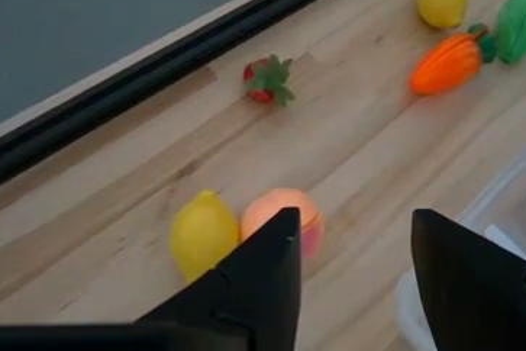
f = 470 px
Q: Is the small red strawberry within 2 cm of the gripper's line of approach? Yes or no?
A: no
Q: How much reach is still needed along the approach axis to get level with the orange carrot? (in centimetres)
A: 29.0
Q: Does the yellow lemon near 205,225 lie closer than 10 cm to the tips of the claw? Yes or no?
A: no
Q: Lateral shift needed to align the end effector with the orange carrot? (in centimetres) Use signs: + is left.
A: -9.8
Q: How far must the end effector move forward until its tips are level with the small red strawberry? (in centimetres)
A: 25.4
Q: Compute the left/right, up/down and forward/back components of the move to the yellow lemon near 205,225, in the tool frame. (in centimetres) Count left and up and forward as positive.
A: 7.8, -8.4, 15.6
